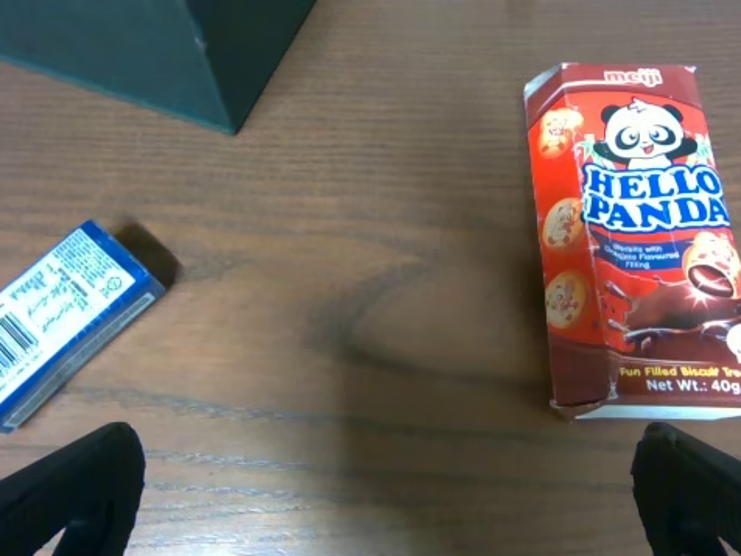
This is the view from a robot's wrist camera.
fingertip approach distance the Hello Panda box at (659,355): 2.8 in
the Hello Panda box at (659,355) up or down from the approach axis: down
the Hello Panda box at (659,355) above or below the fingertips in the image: above
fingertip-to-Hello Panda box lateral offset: right: 3.6 in
